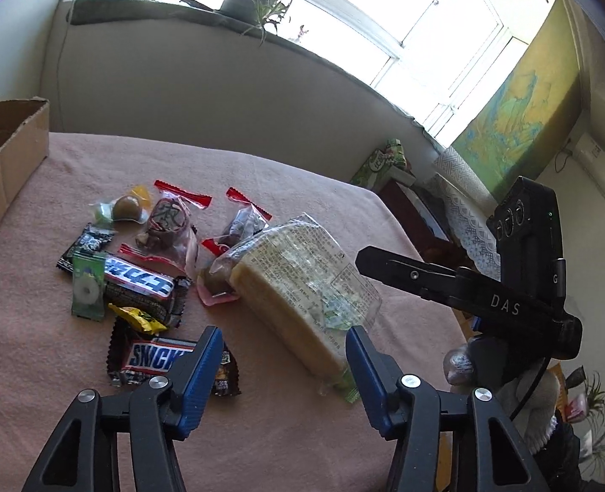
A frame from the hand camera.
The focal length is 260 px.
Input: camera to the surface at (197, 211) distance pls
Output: 0.238 m
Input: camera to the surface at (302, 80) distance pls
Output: 0.658 m
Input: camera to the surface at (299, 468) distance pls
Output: 0.124 m
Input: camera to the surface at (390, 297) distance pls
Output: 0.299 m
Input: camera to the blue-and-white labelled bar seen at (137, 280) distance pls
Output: 0.141 m
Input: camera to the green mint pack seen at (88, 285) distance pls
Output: 0.118 m
